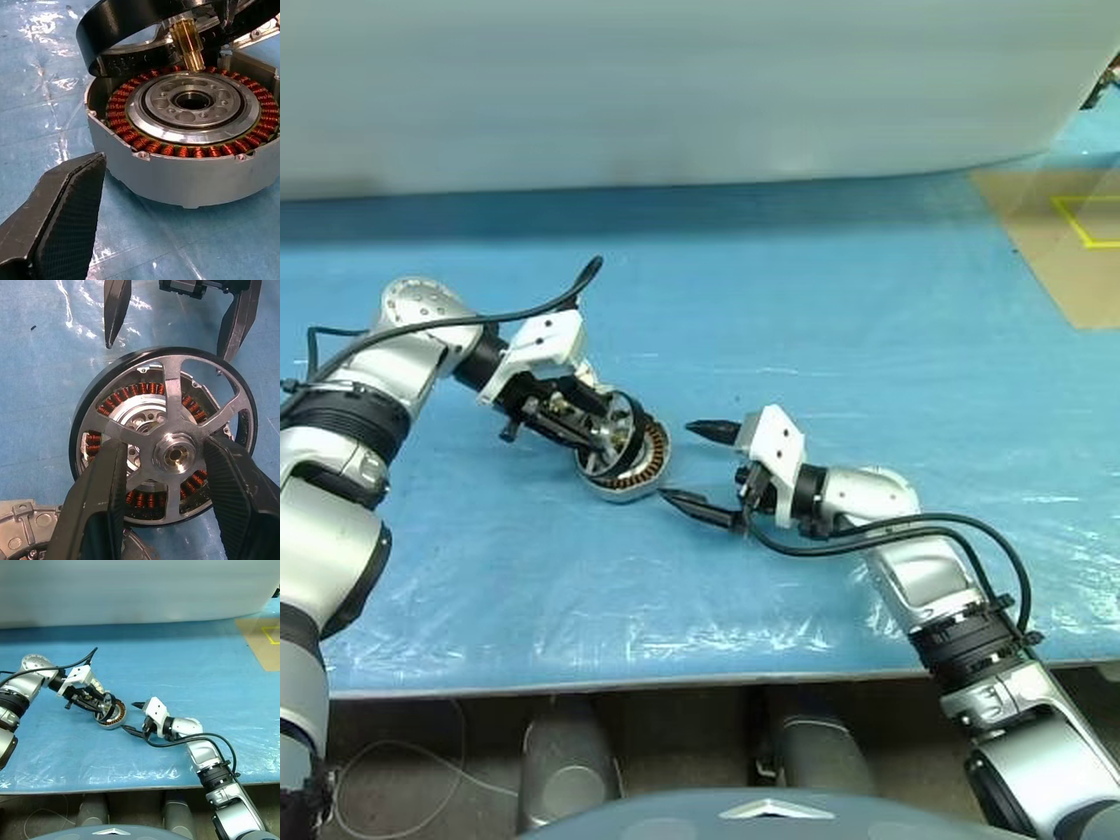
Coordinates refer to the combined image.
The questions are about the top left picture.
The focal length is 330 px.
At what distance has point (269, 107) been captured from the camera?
0.14 m

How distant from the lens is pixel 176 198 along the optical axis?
0.403 ft

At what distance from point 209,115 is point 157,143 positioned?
0.086 feet

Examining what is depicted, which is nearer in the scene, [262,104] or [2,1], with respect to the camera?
[262,104]

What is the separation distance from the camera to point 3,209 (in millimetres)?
153

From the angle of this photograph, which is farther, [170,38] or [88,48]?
[170,38]

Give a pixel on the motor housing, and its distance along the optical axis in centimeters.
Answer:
[195, 162], 11.0 centimeters

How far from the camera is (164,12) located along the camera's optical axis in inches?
4.06

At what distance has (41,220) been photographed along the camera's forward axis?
6.9 centimetres

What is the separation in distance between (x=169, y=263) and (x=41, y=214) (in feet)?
0.24

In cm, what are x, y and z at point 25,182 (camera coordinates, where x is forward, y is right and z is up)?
(16.4, -5.4, -2.0)

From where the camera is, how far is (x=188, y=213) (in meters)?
0.14

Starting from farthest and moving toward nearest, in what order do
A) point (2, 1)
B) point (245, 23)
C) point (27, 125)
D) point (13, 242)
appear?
1. point (2, 1)
2. point (27, 125)
3. point (245, 23)
4. point (13, 242)

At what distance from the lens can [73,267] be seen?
7.8 centimetres

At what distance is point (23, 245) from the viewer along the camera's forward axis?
6.3 centimetres

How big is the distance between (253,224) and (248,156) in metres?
0.04

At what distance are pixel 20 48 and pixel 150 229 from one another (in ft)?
0.63

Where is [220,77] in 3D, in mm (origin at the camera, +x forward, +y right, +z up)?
(163, 41, 32)
